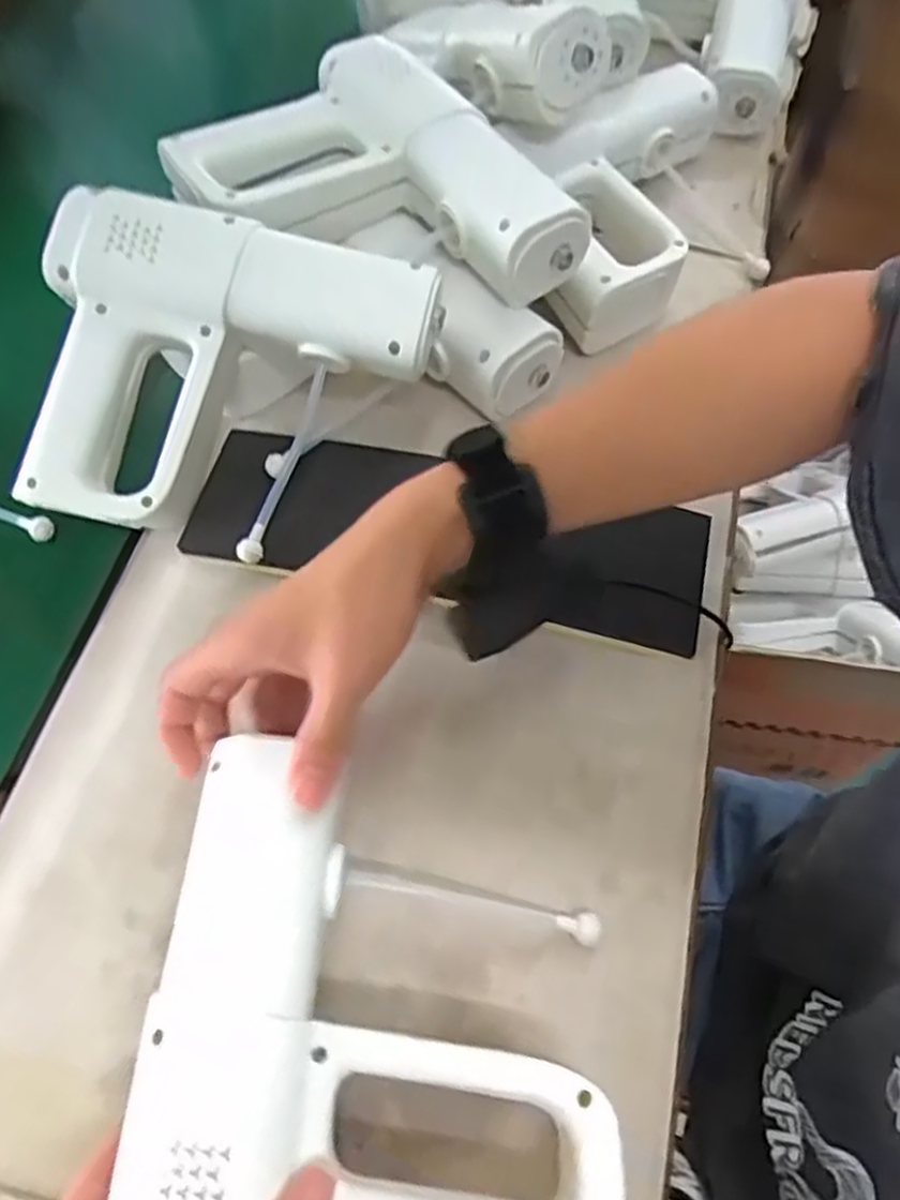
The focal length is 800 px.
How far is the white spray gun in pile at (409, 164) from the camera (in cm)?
47.3
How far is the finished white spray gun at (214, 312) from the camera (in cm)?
45.8
